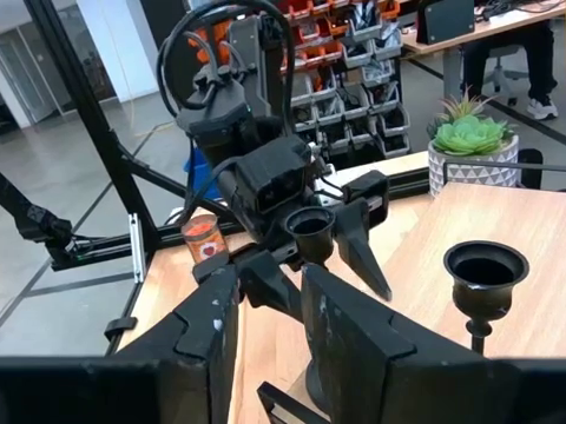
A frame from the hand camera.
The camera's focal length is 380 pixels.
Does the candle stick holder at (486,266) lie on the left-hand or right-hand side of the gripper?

Pretty sure it's right.

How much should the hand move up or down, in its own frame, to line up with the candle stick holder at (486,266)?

It's 2.7 centimetres down.

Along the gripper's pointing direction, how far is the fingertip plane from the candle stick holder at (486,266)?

5.6 centimetres more.

